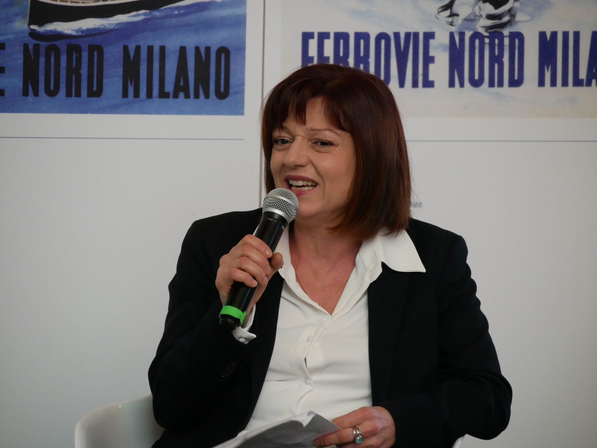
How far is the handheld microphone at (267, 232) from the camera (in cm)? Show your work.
Edge pixels: (288, 189), (221, 324)
Actual size parallel to the image plane ~ 21.7 cm
Size in pixels = sqrt((288 - 221)**2 + (324 - 189)**2) = 151 px
Focal length ~ 4810 px
Distance from the camera = focal length * actual size / size in pixels = 4810 * 21.7 / 151 = 691.2 cm
